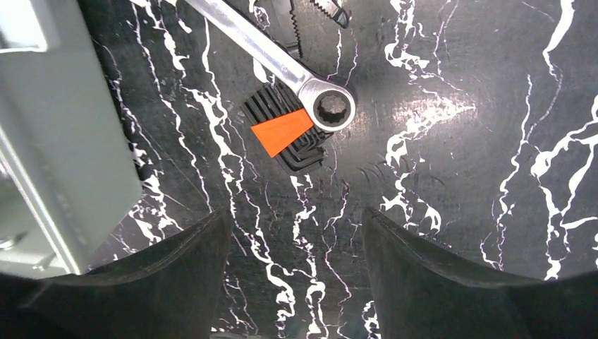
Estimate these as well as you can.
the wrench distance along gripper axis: 111 millimeters
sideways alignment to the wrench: 13 millimeters to the right
